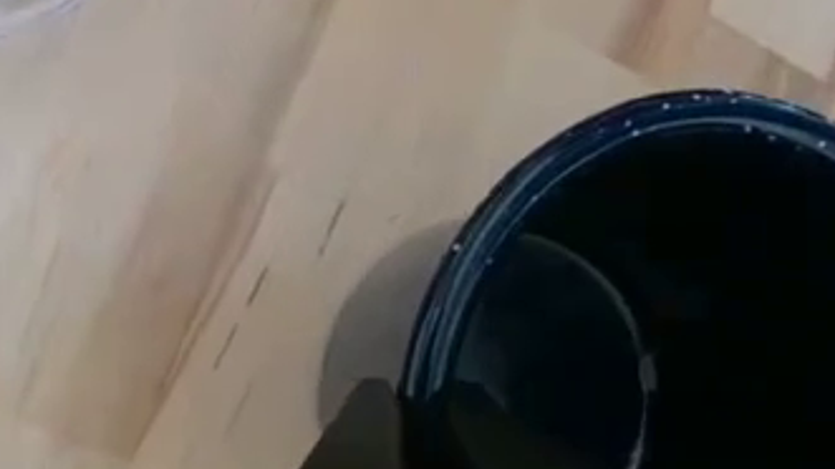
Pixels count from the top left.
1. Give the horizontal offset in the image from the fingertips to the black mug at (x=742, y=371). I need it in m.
0.062 m to the right.
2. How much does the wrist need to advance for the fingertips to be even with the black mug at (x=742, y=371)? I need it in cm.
4.1 cm.
